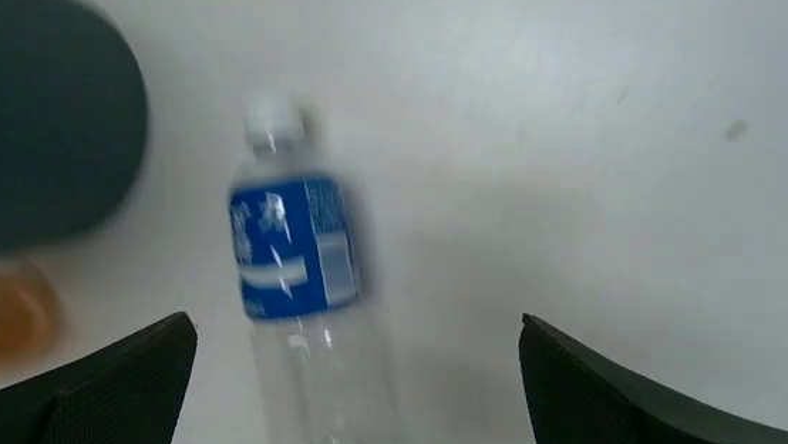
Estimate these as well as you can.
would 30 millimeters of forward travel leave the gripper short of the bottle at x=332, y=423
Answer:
yes
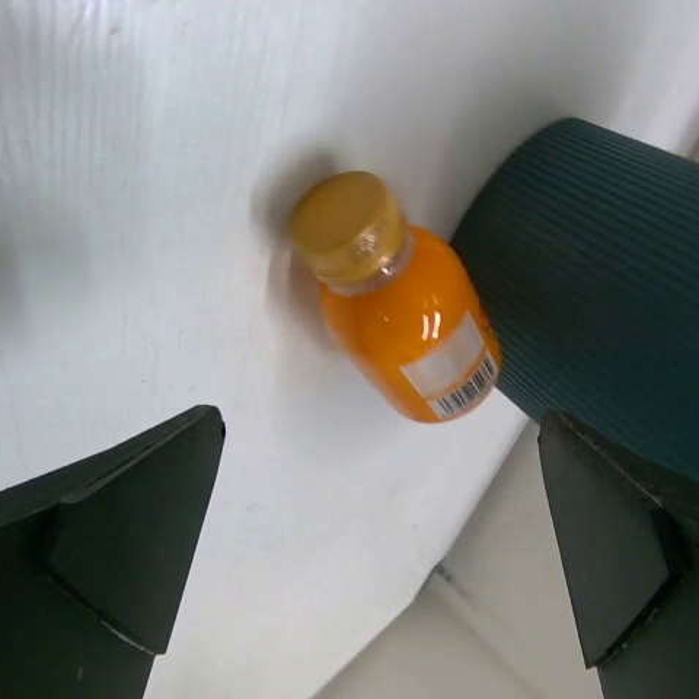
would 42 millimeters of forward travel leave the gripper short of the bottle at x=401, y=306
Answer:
yes
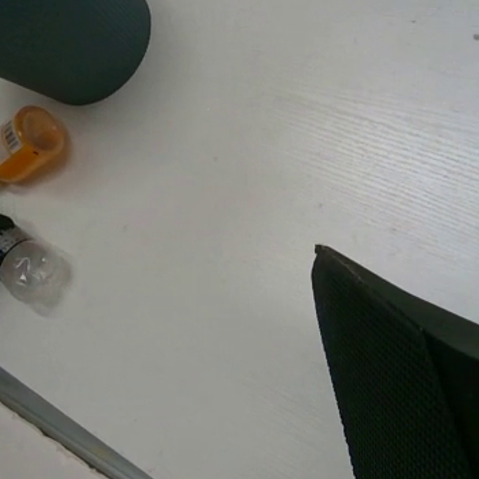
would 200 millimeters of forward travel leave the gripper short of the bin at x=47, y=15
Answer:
yes
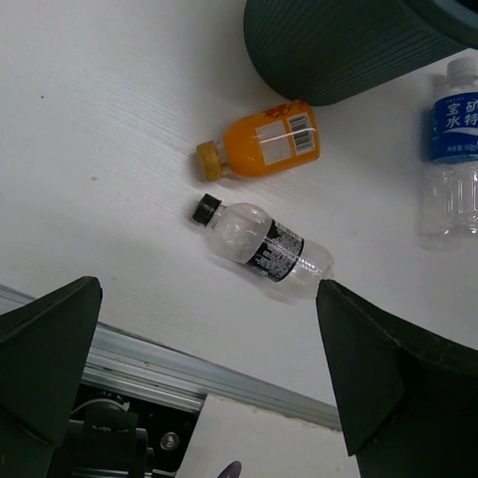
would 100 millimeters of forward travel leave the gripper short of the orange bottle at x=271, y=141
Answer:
yes
